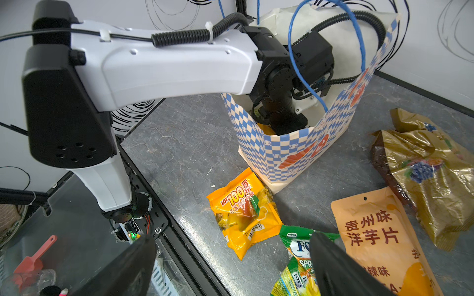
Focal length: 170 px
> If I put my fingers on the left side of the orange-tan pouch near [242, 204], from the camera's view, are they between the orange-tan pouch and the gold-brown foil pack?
No
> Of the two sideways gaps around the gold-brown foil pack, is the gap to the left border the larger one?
Yes
